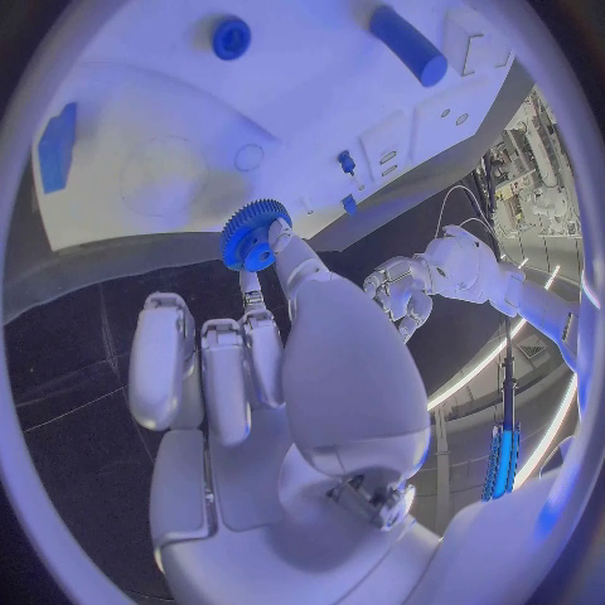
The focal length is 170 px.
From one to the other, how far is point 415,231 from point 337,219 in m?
0.475

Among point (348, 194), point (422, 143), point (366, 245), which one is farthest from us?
point (366, 245)

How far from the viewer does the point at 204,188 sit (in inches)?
4.40

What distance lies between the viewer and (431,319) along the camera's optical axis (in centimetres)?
92.3

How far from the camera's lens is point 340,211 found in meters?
0.301

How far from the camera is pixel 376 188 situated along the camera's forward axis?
0.263 m

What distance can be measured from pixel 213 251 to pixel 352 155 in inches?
7.93

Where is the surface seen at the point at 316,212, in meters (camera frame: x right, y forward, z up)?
(0.031, 0.261, 0.116)

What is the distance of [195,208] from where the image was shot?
12.5 cm

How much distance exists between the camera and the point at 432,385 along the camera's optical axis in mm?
985

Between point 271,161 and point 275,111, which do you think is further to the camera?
point 271,161

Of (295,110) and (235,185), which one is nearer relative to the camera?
(295,110)

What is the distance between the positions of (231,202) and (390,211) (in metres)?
0.490

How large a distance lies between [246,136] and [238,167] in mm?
24

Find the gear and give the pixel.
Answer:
[256, 237]

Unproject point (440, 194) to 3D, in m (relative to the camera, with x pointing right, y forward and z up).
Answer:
(0.576, 0.491, 0.345)

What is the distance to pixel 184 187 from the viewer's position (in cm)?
9.8

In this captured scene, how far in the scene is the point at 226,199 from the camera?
0.138 meters
